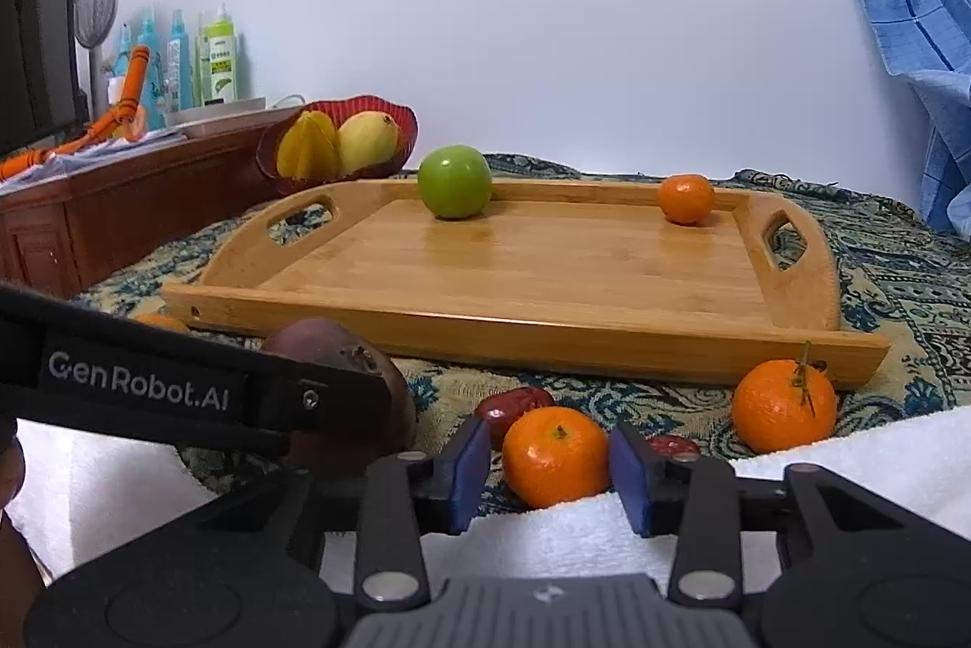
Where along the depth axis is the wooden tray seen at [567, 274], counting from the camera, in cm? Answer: Estimated at 31.2 centimetres.
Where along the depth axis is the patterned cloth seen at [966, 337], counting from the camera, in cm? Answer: Estimated at 24.8 centimetres.
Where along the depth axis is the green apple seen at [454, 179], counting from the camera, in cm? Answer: Estimated at 39.7 centimetres.
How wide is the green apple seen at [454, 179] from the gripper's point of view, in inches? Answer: Around 2.3 inches across.
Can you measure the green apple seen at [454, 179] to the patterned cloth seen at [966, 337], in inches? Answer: Close to 14.4 inches.
